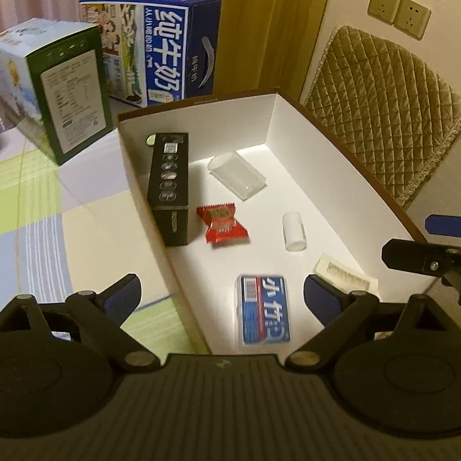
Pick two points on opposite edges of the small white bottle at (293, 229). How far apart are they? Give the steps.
True size ≈ 5.2 cm
Endpoints: (291, 211), (297, 251)
Apparent size = √((297 - 291)² + (251 - 211)²) = 40 px
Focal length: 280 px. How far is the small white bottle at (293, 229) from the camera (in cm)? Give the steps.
Distance = focal length × true size / apparent size = 280 × 5.2 / 40 = 36.4 cm
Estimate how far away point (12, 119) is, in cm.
43.8
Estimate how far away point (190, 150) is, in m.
0.410
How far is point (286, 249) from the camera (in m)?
0.359
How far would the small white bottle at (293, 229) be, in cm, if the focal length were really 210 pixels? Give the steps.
Distance = focal length × true size / apparent size = 210 × 5.2 / 40 = 27.3 cm
